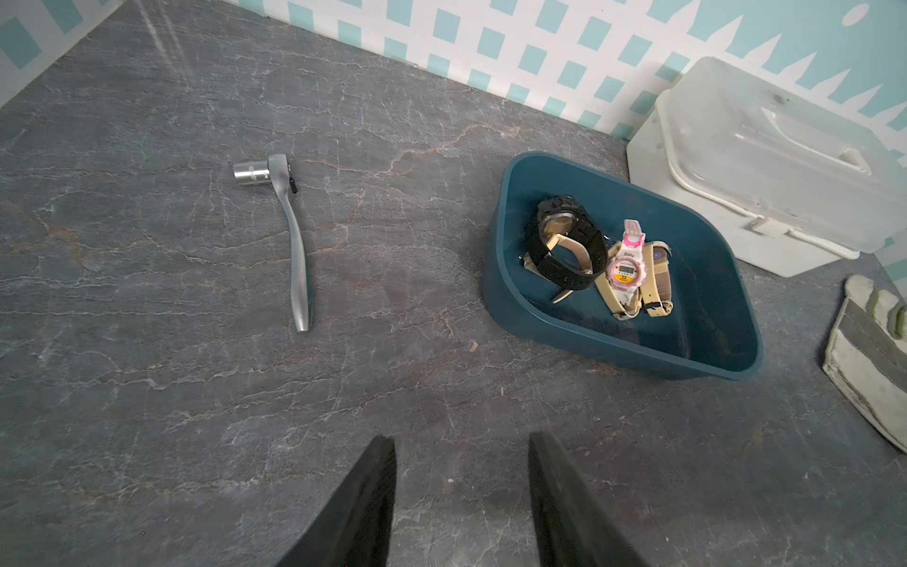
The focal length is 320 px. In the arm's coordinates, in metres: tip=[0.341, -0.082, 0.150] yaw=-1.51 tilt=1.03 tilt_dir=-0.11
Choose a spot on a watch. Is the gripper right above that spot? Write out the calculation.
Watch: at (562, 225)
Spot straight below the gripper: (399, 466)
Error right in the image ≈ 0.137 m
Error up in the image ≈ 0.193 m
Image right, in the arm's axes = (cos(yaw), sin(yaw)) = (cos(-1.51), sin(-1.51)) = (0.061, -0.998)
Image up, in the arm's axes = (-sin(yaw), cos(yaw)) = (0.998, 0.061)
Move = error right × image right + error up × image up = 0.137 × (0.061, -0.998) + 0.193 × (0.998, 0.061) = (0.201, -0.125) m
Goal = tip + move = (0.341, -0.082) + (0.201, -0.125) = (0.542, -0.207) m
Length of the move = √(0.201² + (-0.125)²) = 0.237 m
Lined up (within 0.02 m)? 0.237 ≥ 0.02, so no
